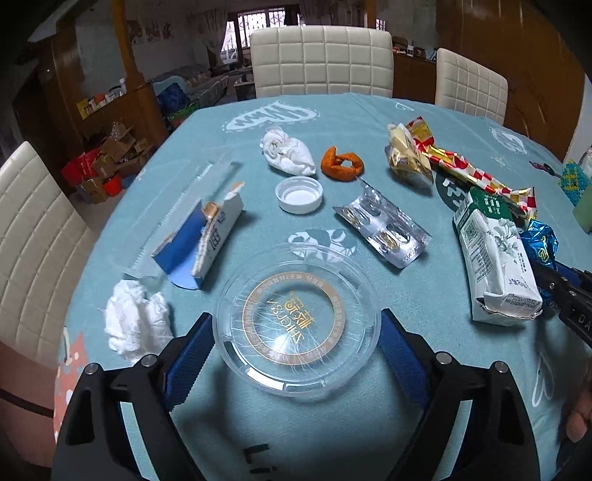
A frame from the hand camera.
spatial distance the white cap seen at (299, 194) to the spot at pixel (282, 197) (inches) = 0.6
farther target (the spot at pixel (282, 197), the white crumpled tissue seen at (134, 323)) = spot at pixel (282, 197)
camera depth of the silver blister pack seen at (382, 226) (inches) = 6.5
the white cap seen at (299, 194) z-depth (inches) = 7.7
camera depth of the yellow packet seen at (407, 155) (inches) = 7.4
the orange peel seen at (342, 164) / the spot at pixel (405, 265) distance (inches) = 5.0
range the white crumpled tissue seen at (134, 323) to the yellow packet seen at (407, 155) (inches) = 10.0
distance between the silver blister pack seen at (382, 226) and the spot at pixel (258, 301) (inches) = 4.2
